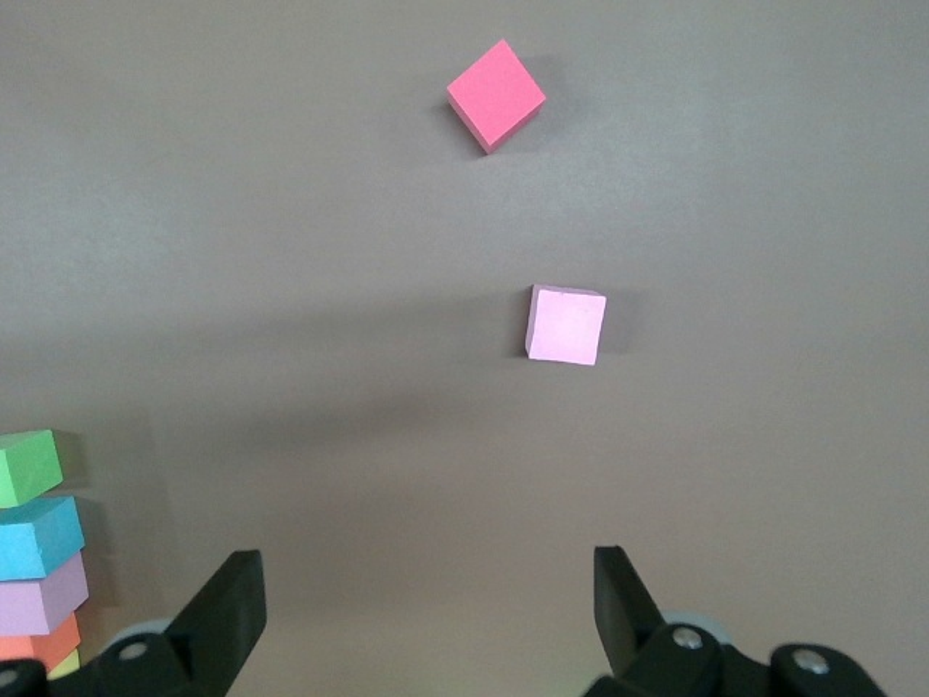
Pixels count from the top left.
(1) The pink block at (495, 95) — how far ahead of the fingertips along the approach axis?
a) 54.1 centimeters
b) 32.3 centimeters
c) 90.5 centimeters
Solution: b)
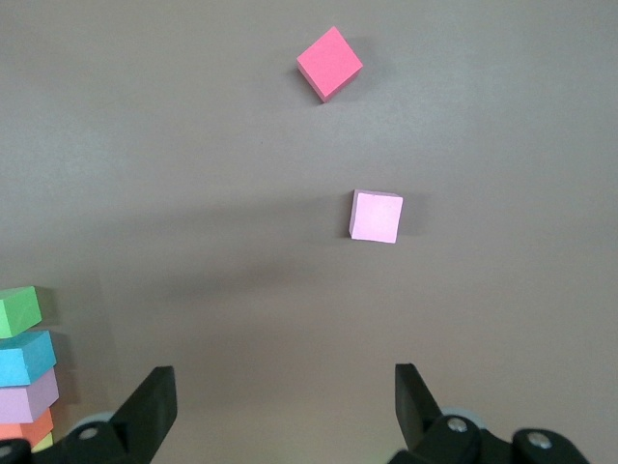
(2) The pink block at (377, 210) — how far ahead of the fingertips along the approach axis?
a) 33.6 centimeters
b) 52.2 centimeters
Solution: a)
